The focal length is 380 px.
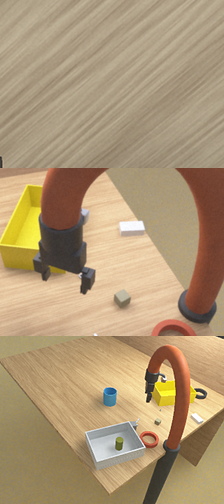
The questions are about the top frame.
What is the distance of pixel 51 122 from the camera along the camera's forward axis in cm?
23.9

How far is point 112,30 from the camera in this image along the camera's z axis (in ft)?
0.734

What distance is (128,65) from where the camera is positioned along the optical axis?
0.751 feet

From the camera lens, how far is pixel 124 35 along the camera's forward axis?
22.5 centimetres

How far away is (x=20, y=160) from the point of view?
246 millimetres

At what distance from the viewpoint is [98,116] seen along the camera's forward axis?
23.7cm

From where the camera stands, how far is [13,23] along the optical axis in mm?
224
